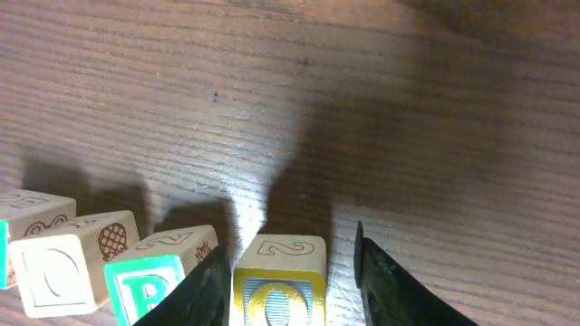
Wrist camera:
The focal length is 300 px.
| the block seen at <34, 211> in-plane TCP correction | 3.9 inches left and 0.2 inches up. |
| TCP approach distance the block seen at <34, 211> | 1.0 inches. |
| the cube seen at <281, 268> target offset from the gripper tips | 0.1 inches left, 0.1 inches up and 0.1 inches back. |
